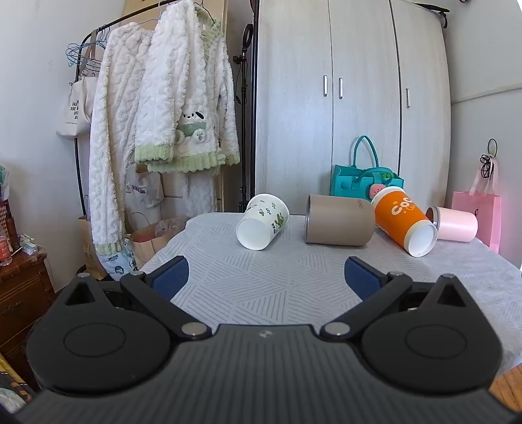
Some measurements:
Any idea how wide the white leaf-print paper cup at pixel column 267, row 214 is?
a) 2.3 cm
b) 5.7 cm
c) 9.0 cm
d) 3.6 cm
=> b
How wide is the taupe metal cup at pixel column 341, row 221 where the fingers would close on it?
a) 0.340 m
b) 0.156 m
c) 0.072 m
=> c
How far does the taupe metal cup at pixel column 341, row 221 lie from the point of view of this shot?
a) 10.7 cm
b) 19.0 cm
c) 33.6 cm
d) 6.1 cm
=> c
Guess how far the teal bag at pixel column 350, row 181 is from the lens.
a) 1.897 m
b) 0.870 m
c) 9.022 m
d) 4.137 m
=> b
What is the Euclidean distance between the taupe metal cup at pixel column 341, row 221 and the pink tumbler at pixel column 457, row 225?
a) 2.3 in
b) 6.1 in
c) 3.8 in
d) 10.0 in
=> d
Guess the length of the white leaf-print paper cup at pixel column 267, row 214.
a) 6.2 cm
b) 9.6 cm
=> b
